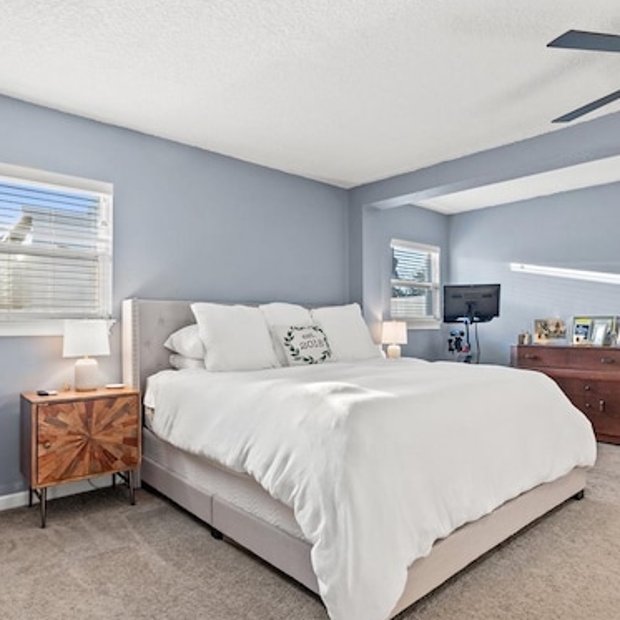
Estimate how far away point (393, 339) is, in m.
5.062
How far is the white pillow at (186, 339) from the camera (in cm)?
343.2
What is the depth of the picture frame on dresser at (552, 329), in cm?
535.2
